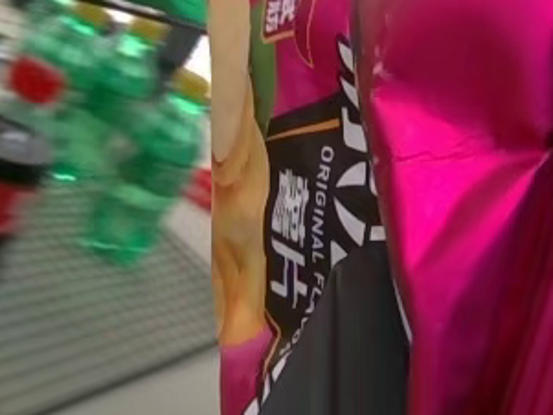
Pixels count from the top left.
| farther item, the spot at pixel <4, 270> vs the spot at pixel <270, 305> | The spot at pixel <4, 270> |
| the spot at pixel <395, 212> z-depth | 7 cm |
| depth at the spot at pixel <232, 11> | 15 cm |
| line length the spot at pixel <270, 305> to the spot at pixel <232, 11> | 6 cm |
| the spot at pixel <223, 92> camera depth | 15 cm |
| camera-to-spot at pixel <280, 322> distance | 13 cm |
| the spot at pixel <252, 239> range from camera | 14 cm |
